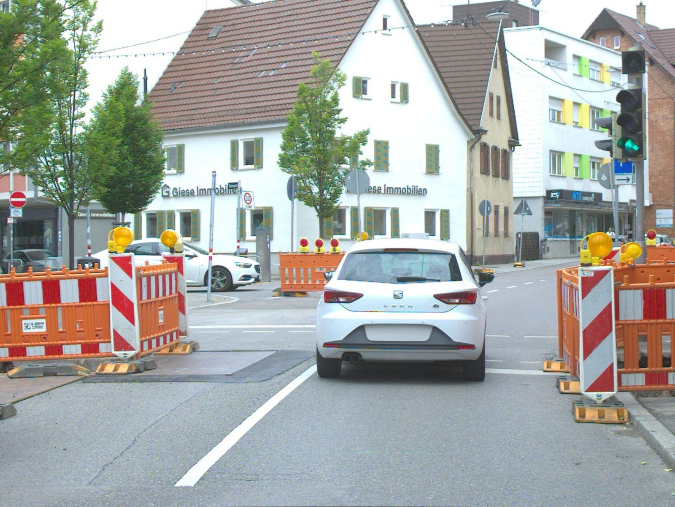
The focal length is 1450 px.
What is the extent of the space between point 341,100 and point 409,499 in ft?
133

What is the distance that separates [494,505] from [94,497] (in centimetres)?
231

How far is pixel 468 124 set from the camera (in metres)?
57.1

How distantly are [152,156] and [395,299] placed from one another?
114 feet

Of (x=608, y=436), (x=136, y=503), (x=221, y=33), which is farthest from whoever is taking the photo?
(x=221, y=33)

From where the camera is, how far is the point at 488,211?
207 ft

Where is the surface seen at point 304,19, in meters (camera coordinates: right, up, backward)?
(-1.28, 9.05, -56.37)

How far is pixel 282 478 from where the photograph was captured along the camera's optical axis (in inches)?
357

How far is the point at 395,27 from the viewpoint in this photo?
54044mm

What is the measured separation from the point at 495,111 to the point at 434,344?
50.5 metres

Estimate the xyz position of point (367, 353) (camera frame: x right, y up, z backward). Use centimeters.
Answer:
(28, -95, -1382)

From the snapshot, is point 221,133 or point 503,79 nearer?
point 221,133

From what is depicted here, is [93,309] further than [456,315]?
Yes

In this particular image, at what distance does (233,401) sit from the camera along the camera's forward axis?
1289 cm

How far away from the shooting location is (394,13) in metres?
54.1

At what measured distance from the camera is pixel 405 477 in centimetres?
913

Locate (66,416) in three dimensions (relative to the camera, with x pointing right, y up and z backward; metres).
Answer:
(-2.24, -1.34, -11.96)

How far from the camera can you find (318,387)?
46.5 ft

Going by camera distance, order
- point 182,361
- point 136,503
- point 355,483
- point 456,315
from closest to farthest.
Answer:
point 136,503, point 355,483, point 456,315, point 182,361

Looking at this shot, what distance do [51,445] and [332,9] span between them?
46.6m

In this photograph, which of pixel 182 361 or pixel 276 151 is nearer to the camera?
pixel 182 361

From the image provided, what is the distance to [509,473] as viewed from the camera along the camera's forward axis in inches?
370

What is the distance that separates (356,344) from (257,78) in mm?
42237
